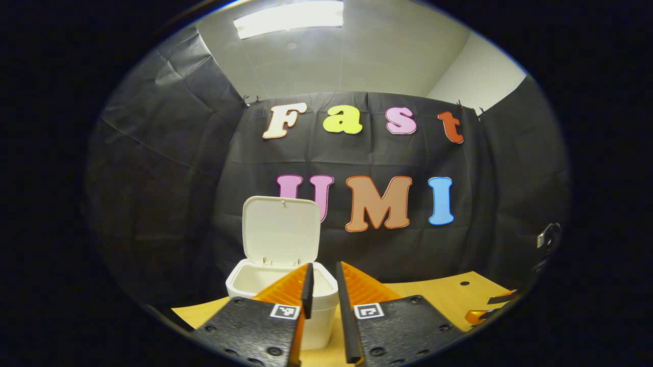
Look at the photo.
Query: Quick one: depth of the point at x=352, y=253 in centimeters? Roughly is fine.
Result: 70 cm
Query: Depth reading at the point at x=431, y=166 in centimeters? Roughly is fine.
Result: 70 cm
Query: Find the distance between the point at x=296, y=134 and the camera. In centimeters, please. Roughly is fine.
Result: 87 cm
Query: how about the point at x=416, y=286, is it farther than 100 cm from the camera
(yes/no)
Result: No
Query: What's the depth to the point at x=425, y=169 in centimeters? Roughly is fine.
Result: 70 cm
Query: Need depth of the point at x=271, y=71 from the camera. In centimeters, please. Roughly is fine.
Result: 144 cm
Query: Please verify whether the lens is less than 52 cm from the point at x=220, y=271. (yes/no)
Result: No
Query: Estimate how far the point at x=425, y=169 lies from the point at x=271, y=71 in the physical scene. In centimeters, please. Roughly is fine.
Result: 206 cm
